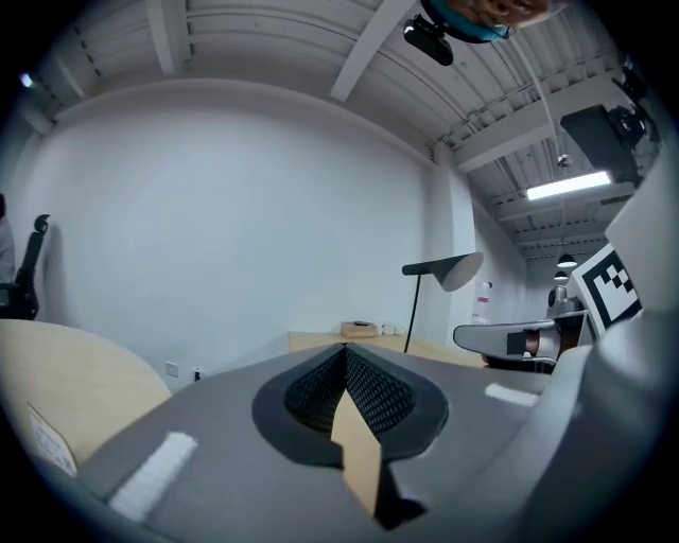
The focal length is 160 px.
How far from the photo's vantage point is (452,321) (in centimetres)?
126.8

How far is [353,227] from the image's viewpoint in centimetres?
118.4

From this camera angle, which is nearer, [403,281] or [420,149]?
[403,281]

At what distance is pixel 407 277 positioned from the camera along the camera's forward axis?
1385mm

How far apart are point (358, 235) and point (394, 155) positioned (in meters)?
1.04

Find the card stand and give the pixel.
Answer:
(48, 440)

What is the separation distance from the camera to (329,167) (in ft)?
3.68

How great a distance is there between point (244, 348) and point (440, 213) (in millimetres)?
2084

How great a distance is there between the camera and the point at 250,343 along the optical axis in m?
0.87

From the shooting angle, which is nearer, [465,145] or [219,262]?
[219,262]

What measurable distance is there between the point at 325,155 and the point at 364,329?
1350 millimetres

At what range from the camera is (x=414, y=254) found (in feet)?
4.70

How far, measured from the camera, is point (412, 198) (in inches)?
57.83

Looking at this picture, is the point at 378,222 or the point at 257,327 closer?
the point at 257,327

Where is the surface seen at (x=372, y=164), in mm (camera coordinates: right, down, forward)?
(300, -941, 1290)

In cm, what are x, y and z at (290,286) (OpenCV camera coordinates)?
(-31.6, 11.8, 98.9)

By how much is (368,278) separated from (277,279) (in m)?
0.66

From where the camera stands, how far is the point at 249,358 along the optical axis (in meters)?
0.86
